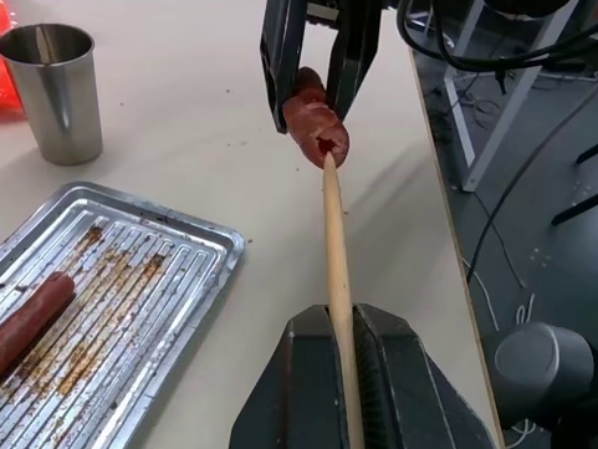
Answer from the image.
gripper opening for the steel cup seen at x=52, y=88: 54 millimetres
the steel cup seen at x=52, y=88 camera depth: 329 millimetres
